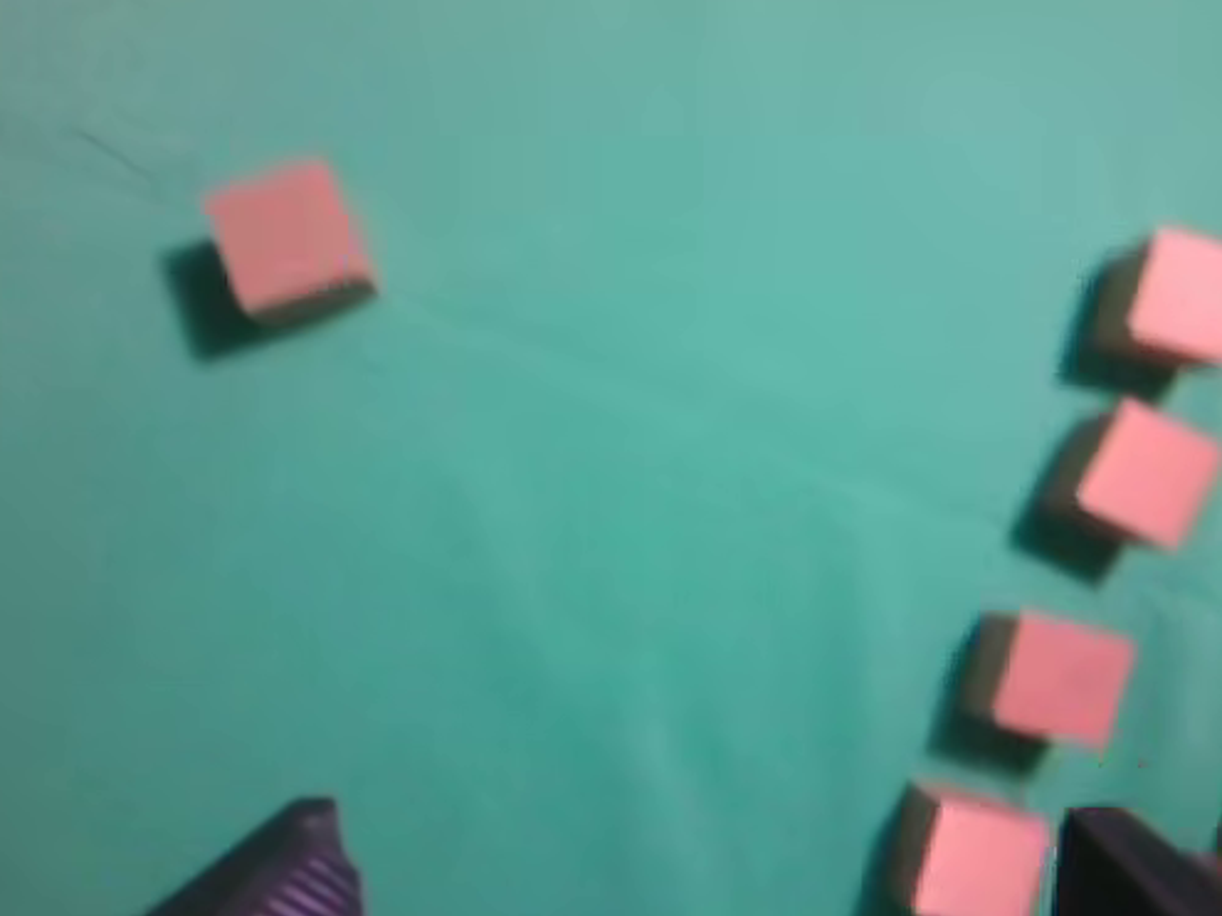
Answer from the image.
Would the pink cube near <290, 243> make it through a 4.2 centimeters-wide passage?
Yep
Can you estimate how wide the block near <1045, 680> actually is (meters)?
~0.040 meters
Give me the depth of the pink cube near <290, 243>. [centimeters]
~29.1 centimeters
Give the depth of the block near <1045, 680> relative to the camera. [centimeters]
~30.9 centimeters
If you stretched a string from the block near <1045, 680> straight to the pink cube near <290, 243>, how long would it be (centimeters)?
~21.5 centimeters
